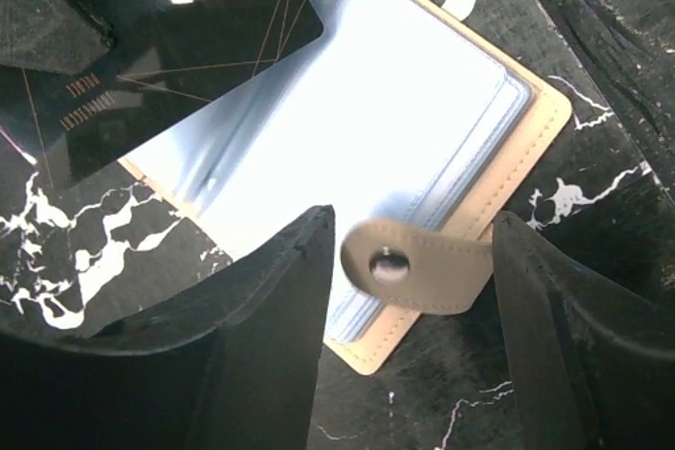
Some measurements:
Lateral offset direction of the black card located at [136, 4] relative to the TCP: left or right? Left
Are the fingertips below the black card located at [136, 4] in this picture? Yep
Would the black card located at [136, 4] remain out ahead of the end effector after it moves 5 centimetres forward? Nope
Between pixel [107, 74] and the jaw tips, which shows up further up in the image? Pixel [107, 74]
